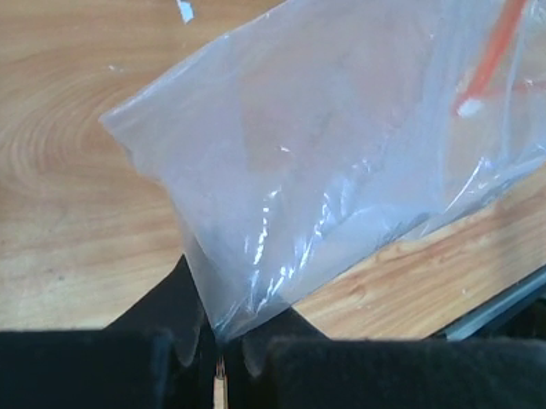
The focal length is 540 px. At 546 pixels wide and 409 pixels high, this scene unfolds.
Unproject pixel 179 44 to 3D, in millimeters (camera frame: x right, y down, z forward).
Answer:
(-43, -74, 242)

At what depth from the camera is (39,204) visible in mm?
203

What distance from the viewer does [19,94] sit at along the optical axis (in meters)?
0.19

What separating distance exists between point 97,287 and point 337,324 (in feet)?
0.55

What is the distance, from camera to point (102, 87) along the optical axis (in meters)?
0.22

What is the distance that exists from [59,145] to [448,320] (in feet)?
1.12

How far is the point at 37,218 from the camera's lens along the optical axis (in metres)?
0.20

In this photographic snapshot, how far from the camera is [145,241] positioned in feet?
0.78

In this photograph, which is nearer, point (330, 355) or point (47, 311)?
point (330, 355)

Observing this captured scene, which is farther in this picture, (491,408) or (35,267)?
(35,267)

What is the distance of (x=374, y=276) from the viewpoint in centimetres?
36.5

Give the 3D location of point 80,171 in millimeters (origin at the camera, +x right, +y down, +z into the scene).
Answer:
(-79, -14, 214)

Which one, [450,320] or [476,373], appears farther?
[450,320]

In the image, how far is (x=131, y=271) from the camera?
23.5cm

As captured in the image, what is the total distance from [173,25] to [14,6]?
2.82 inches

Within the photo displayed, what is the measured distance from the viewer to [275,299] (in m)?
0.10

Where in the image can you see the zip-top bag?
(352,119)

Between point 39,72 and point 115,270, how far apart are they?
8.8cm
